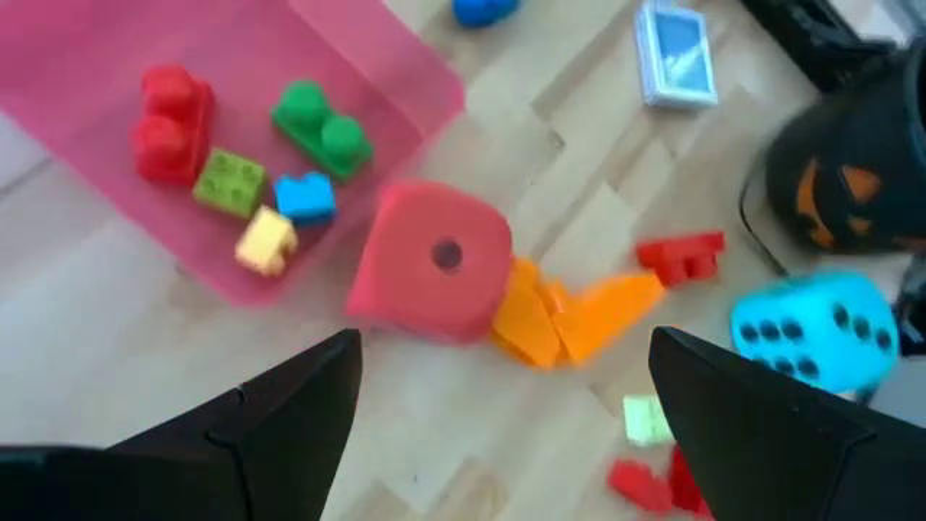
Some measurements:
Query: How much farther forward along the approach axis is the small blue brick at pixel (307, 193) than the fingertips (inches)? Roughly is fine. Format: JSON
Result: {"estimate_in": 7}
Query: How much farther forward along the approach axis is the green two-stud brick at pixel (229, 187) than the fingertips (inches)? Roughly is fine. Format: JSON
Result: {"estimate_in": 7}
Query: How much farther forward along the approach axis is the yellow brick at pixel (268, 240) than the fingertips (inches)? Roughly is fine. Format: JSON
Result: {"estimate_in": 6}
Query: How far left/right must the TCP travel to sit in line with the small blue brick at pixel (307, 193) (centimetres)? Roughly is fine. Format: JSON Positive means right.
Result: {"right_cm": -11}
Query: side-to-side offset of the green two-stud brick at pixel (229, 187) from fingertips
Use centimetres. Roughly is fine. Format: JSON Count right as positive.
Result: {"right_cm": -15}
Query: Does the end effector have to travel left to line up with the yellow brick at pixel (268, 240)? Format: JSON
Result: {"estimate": true}
